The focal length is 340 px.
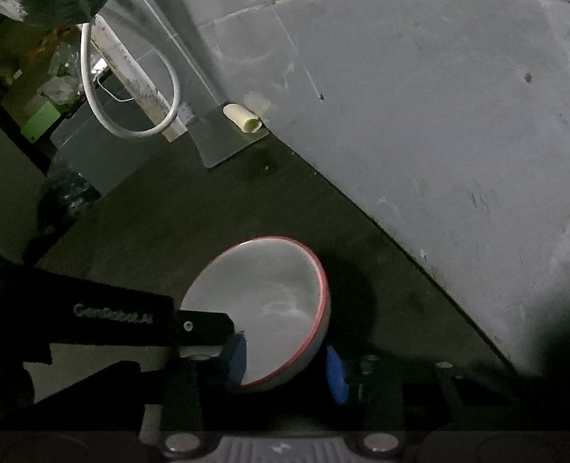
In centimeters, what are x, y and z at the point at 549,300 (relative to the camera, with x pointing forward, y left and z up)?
(6.9, -7.2, -1.7)

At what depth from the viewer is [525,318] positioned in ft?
0.29

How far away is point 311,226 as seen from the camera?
0.23 meters

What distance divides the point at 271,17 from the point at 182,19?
0.923ft

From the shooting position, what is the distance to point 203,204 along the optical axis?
311 mm

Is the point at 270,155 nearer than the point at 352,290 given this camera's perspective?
No

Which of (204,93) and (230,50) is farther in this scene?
(204,93)

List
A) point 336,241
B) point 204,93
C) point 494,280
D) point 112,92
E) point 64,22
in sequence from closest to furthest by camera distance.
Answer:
point 494,280 → point 336,241 → point 64,22 → point 204,93 → point 112,92

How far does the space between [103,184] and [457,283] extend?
1175 millimetres

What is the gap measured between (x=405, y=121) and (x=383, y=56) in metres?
0.02

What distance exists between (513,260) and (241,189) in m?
0.24

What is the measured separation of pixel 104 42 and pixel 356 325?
2.391 feet

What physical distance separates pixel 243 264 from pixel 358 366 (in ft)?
0.31

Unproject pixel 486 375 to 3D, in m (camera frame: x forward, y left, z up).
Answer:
(0.116, -0.087, -0.059)

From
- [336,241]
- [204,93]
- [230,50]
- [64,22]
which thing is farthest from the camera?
[204,93]

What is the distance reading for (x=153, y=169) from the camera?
44.9 centimetres

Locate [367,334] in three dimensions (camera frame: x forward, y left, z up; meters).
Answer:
(0.157, -0.041, -0.050)

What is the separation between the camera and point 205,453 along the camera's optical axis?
49mm

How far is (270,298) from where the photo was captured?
0.563ft

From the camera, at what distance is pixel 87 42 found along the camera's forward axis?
46.0 centimetres

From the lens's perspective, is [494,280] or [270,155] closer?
[494,280]

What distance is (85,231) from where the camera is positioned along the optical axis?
44.5 centimetres

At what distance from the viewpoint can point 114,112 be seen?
36.96 inches
